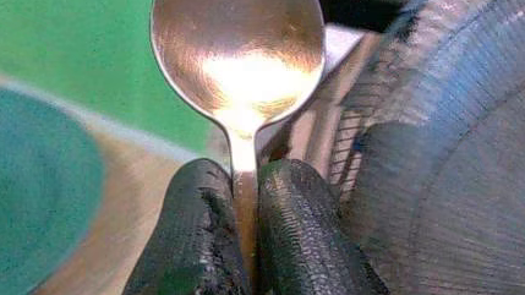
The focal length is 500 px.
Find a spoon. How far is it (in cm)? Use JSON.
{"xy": [238, 21], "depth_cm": 12.5}
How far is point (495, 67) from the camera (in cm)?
29.2
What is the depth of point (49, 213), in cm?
25.2
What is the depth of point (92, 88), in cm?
35.9
